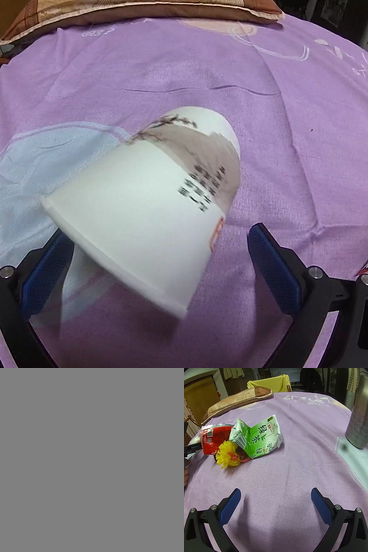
[INFO] closer one (the white paper cup seen at column 153, row 208, the point at column 283, row 55): The white paper cup seen at column 153, row 208
[INFO] the purple cloth seen at column 195, row 84 depth value: 0.18 m
[INFO] the white paper cup seen at column 153, row 208 → the point at column 283, row 55 length: 0.31 m
